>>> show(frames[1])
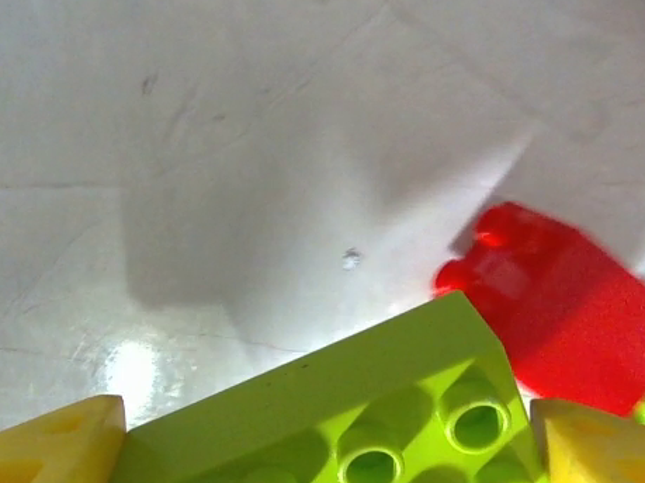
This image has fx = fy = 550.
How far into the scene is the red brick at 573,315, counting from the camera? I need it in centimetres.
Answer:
Somewhere near 11 centimeters.
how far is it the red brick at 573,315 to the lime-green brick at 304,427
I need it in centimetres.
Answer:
About 6 centimeters apart.
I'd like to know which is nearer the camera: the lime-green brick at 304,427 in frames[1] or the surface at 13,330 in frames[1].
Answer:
It looks like the lime-green brick at 304,427 in frames[1] is nearer.
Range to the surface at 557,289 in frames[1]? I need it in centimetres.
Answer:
Looks like 11 centimeters.
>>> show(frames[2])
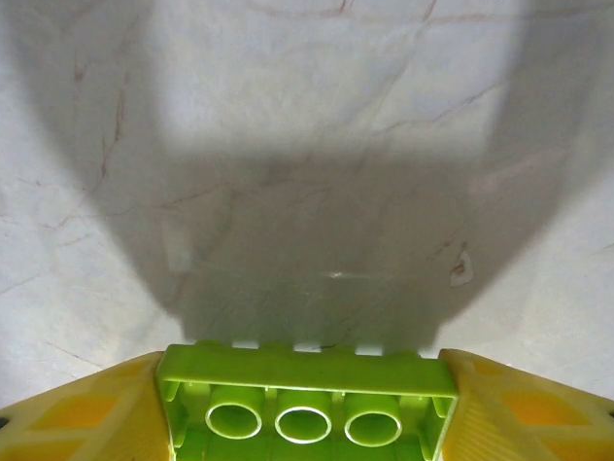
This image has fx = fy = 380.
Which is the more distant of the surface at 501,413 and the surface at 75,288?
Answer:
Probably the surface at 75,288.
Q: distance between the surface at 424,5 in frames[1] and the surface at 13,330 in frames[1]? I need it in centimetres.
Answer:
The distance is about 12 centimeters.
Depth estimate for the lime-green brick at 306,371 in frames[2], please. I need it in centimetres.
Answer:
I'd say 8 centimeters.
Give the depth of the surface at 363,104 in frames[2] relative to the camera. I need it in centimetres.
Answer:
The depth is 7 centimeters.
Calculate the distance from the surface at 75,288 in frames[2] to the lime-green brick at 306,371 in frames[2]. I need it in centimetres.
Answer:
Just about 6 centimeters.
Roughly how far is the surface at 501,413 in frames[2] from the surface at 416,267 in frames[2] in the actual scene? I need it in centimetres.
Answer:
Best guess: 3 centimeters.
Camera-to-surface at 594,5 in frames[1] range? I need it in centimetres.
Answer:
I'd estimate 13 centimeters.
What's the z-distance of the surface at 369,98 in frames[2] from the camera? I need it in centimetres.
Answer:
Somewhere near 7 centimeters.
